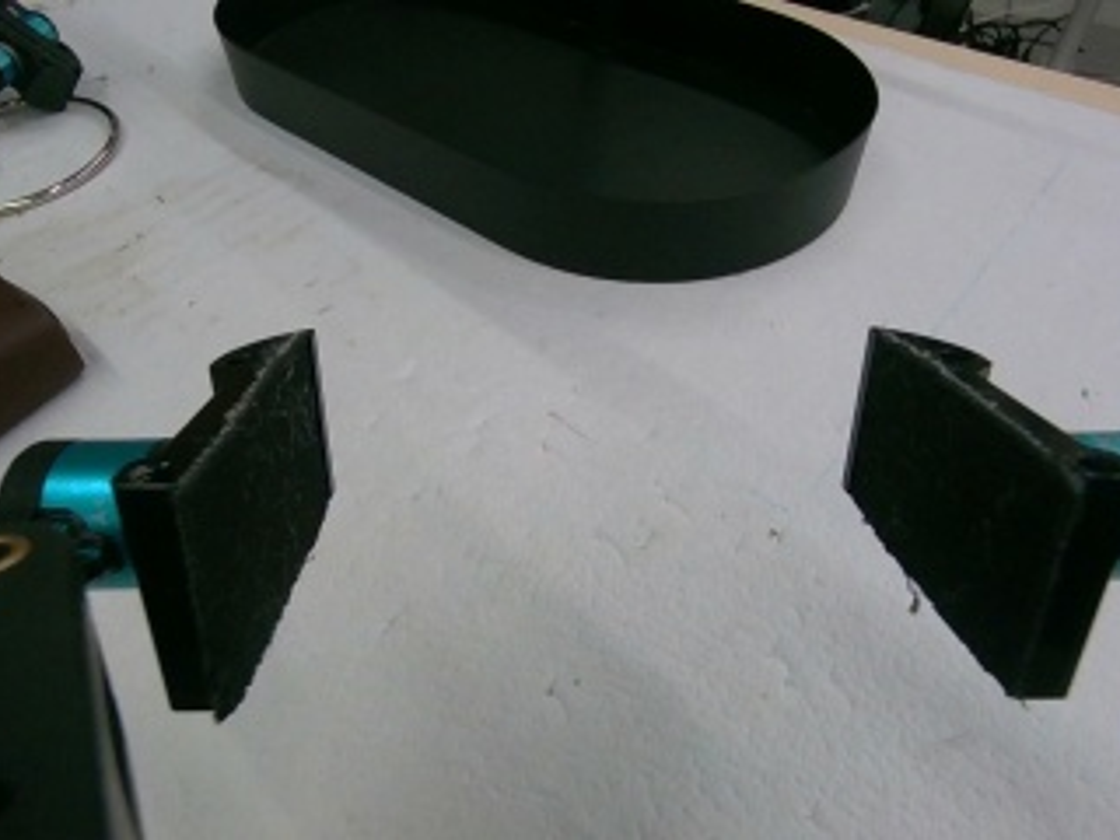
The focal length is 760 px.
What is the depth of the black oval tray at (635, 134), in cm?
28.5
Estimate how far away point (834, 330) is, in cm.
22.1
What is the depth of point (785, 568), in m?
0.169
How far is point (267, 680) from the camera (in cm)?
15.8
